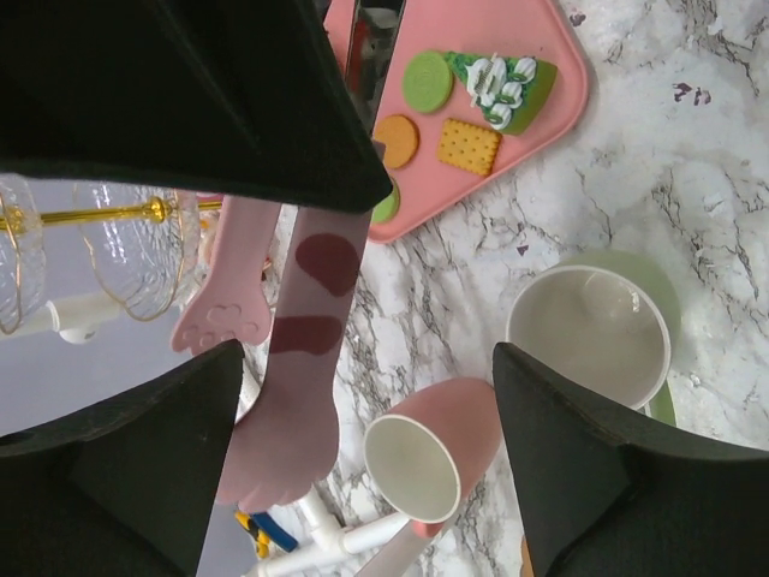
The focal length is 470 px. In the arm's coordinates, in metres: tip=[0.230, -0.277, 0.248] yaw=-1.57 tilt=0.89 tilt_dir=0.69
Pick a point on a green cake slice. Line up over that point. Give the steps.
Green cake slice: pixel (511, 89)
Where the gripper would land: (527, 286)
Gap right in the image ≈ -0.039 m
Gap up in the image ≈ 0.110 m
Image right, in the arm's axes = (cos(yaw), sin(yaw)) = (cos(-1.57), sin(-1.57)) = (0.001, -1.000)
Image up, in the arm's axes = (-sin(yaw), cos(yaw)) = (1.000, 0.001)
Move = gap right · image right + gap up · image up = -0.039 · (0.001, -1.000) + 0.110 · (1.000, 0.001) = (0.110, 0.039) m
New position = tip + move = (0.230, -0.277) + (0.110, 0.039) = (0.340, -0.238) m
Distance to move = √(0.110² + 0.039²) = 0.117 m
Lined up before moving (within 0.02 m)? 0.117 ≥ 0.02, so no
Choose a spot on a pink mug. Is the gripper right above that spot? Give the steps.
Pink mug: pixel (428, 451)
Where the gripper would land: (527, 286)
Gap right in the image ≈ -0.095 m
Gap up in the image ≈ -0.161 m
Image right, in the arm's axes = (cos(yaw), sin(yaw)) = (cos(-1.57), sin(-1.57)) = (0.001, -1.000)
Image up, in the arm's axes = (-sin(yaw), cos(yaw)) = (1.000, 0.001)
Move = gap right · image right + gap up · image up = -0.095 · (0.001, -1.000) + (-0.161) · (1.000, 0.001) = (-0.161, 0.095) m
New position = tip + move = (0.230, -0.277) + (-0.161, 0.095) = (0.069, -0.182) m
Distance to move = √((-0.161)² + 0.095²) = 0.187 m
Lined up (within 0.02 m)? 0.187 ≥ 0.02, so no
